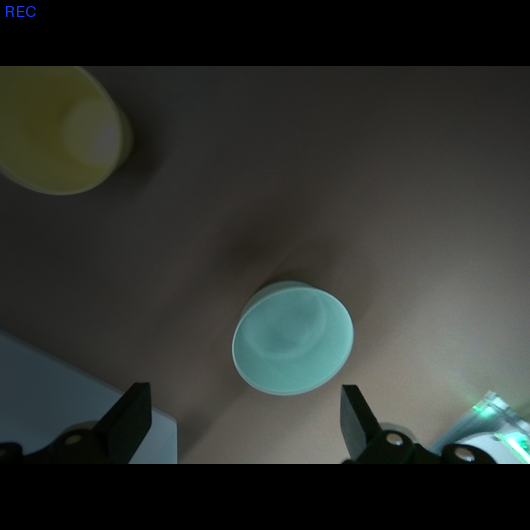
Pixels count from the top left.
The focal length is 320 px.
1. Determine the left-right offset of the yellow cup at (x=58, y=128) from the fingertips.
left by 146 mm
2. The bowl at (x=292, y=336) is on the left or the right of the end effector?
right
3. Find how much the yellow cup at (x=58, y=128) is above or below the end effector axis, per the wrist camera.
up by 160 mm
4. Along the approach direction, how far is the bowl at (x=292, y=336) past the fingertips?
about 181 mm
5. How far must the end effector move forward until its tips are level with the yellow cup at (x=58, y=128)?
about 88 mm
